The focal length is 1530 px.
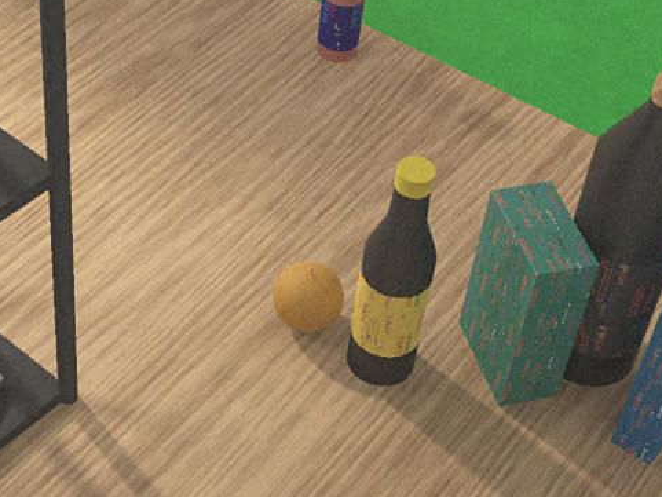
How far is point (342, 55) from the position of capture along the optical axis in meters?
1.627

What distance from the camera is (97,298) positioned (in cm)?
136.9

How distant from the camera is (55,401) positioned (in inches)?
50.22

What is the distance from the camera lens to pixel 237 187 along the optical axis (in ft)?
4.875

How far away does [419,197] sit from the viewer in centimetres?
118.9

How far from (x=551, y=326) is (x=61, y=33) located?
0.491 m

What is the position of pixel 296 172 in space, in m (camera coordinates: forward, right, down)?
(1.509, -0.034, -0.075)

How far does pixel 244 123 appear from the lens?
155.2cm

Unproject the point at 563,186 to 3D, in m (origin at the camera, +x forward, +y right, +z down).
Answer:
(1.532, 0.231, -0.062)

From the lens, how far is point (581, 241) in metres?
1.239

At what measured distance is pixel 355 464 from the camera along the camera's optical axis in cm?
127.1

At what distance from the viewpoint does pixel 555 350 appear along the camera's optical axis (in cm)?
129.2

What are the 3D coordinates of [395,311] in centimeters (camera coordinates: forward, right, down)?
(126.2, 5.3, 5.2)
